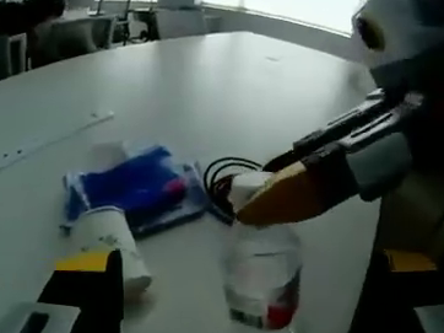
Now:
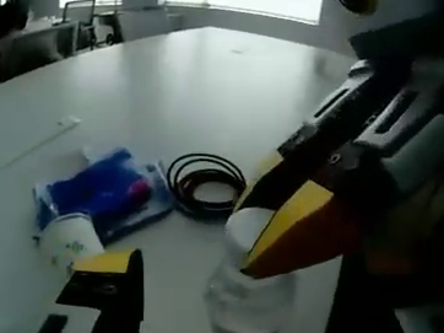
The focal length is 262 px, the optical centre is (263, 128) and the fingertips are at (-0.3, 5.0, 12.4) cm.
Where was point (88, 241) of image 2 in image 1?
[122, 235]
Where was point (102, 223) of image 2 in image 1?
[135, 218]
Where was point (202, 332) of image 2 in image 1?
[222, 330]
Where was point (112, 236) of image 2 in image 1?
[142, 232]
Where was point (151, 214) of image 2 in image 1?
[184, 214]
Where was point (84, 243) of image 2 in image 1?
[118, 237]
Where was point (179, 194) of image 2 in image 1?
[214, 196]
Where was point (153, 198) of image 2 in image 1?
[188, 198]
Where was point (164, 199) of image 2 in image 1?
[199, 200]
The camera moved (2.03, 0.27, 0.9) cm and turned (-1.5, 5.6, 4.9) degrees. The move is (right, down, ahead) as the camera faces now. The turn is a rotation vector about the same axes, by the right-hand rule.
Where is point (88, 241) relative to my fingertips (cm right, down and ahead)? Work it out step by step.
Match in image 1: (122, 235)
Lens distortion: too large to triangulate
Depth by eye ≈ 21.6 cm
Right of the camera ≈ -18.9 cm
Down from the camera ≈ 12.2 cm
Offset = (right, down, depth) − fingertips = (-18.9, 12.2, 21.6) − (-0.3, 5.0, 12.4) = (-18.6, 7.2, 9.2) cm
Would closing now pinch that exact spot? no
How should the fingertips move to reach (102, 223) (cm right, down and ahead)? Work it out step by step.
Match in image 1: (135, 218)
Lens distortion: too large to triangulate
Depth by eye ≈ 27.5 cm
Right of the camera ≈ -20.9 cm
Down from the camera ≈ 12.2 cm
Offset = (right, down, depth) − fingertips = (-20.9, 12.2, 27.5) − (-0.3, 5.0, 12.4) = (-20.6, 7.2, 15.1) cm
Would closing now pinch that exact spot? no
